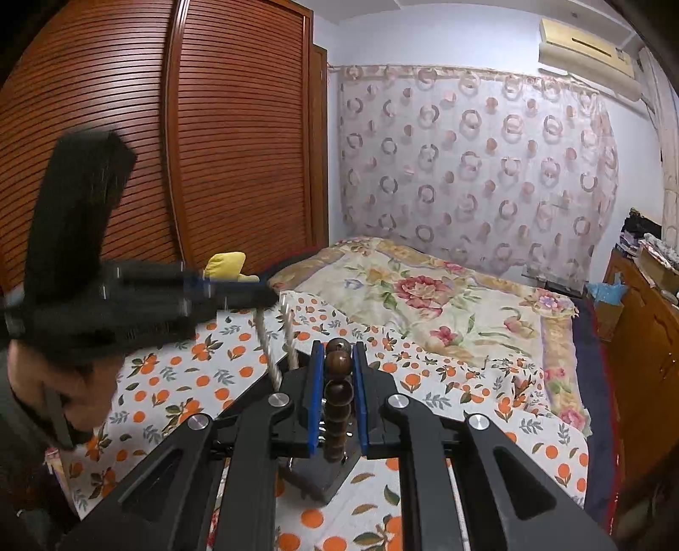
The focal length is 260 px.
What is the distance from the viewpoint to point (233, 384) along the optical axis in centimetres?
32.0

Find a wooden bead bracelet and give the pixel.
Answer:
[338,394]

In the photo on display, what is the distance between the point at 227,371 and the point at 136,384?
0.161 m

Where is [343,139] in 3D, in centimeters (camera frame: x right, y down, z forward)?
(5.1, -126.6, 200.6)

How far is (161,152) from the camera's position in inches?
25.09

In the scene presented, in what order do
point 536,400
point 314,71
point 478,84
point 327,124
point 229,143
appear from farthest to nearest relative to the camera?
point 327,124 → point 478,84 → point 314,71 → point 229,143 → point 536,400

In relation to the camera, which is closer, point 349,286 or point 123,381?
point 123,381

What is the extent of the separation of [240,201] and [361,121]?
1.483 m

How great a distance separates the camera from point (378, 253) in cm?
134.3

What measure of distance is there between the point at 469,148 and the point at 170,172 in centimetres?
183.7

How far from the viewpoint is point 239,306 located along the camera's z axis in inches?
5.78

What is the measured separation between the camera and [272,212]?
113.3 centimetres

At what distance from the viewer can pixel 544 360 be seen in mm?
650

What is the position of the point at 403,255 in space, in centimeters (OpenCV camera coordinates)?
(35.3, -16.5, 136.8)

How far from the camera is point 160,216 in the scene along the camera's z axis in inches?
28.19

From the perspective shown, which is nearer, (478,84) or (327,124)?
(478,84)

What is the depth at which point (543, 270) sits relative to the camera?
5.013 ft

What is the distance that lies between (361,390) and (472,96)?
6.886 ft
